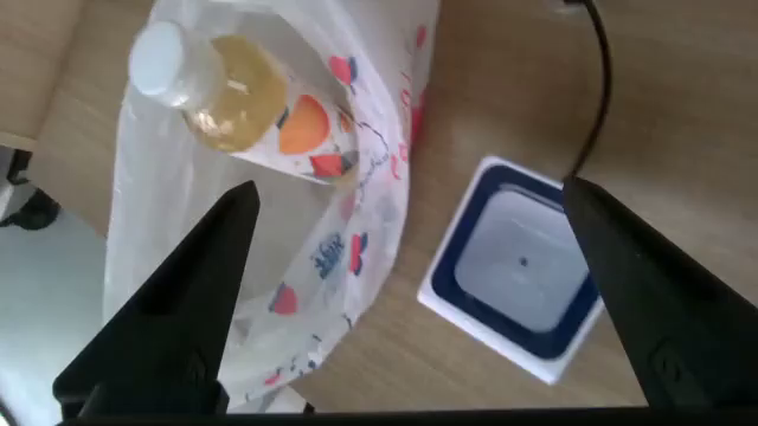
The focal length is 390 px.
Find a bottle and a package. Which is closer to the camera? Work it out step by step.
Bottle: at (256, 114), depth ≈ 20.2 cm
Package: at (367, 37), depth ≈ 22.3 cm
Depths: 20.2 < 22.3
Answer: bottle
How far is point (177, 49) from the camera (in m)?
0.17
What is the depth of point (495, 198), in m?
0.22
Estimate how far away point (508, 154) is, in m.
0.29
